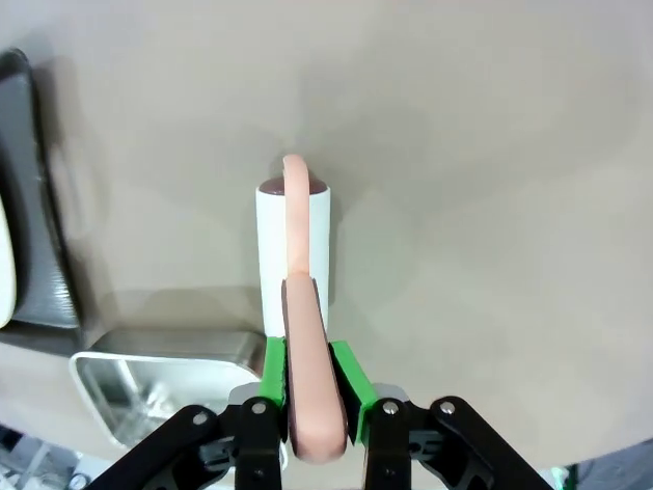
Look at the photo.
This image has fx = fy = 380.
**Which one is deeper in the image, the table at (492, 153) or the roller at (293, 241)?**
table

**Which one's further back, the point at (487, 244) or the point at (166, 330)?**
point at (166, 330)

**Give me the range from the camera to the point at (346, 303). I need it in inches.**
10.8

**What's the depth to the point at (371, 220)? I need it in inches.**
9.7

